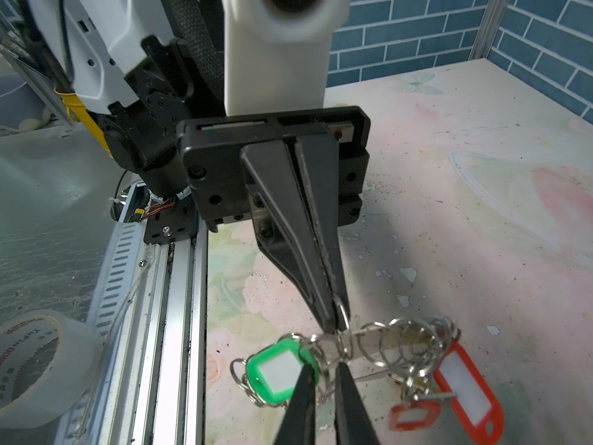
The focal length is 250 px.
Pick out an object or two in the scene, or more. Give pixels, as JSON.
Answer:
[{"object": "keyring", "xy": [367, 341]}]

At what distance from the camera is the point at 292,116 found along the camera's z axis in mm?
135

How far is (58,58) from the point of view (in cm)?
24.6

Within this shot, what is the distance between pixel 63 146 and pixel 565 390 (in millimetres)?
853

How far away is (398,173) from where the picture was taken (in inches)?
15.94

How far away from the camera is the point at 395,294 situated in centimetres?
28.4

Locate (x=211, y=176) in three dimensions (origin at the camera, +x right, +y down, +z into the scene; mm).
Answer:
(-38, -19, 121)

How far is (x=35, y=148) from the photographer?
0.571m

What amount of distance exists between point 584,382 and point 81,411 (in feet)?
1.603

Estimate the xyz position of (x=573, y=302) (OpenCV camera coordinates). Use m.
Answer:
(0.313, 0.084, 0.249)

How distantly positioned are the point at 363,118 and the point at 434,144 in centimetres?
38.0

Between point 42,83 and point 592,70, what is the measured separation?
1.084 meters

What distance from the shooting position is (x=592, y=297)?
24.9 cm

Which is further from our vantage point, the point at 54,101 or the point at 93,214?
the point at 54,101

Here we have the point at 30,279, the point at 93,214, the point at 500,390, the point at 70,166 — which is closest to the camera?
the point at 500,390

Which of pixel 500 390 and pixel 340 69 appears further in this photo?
pixel 340 69

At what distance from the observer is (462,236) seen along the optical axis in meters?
0.319

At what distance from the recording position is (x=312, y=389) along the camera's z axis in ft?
0.255
